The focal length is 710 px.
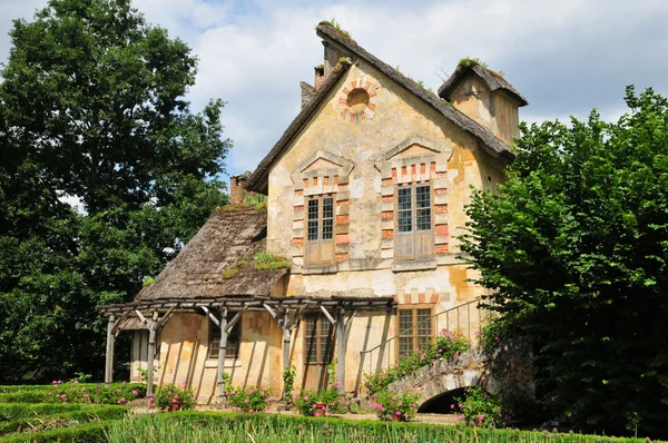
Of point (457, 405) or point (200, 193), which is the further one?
point (200, 193)

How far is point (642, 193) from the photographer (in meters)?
11.6

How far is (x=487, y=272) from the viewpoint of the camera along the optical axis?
13.7m

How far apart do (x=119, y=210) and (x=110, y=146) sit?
3501 mm

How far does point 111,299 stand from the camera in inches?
1057

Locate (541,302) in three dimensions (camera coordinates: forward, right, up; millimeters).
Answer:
(12586, 3660, -1423)

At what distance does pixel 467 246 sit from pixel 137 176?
67.4 feet

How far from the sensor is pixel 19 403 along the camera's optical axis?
61.1 ft

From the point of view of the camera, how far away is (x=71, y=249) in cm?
2948

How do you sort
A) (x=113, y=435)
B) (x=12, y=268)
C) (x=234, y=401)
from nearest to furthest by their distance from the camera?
(x=113, y=435)
(x=234, y=401)
(x=12, y=268)

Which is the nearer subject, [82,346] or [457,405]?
[457,405]

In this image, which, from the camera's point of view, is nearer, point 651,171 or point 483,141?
point 651,171

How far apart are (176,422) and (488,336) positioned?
7117 millimetres

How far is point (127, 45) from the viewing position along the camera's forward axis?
101 ft

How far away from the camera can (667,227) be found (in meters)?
11.3

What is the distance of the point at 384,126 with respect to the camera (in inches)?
768

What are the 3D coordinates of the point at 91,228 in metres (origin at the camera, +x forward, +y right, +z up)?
(27.22, -9.23, -0.28)

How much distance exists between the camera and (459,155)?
18.4 metres

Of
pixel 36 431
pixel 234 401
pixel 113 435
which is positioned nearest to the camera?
pixel 113 435

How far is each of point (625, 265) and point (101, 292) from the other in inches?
815

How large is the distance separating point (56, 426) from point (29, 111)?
1771cm

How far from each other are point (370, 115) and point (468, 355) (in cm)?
746

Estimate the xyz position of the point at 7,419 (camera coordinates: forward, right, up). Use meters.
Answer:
(17.12, -7.84, -4.74)
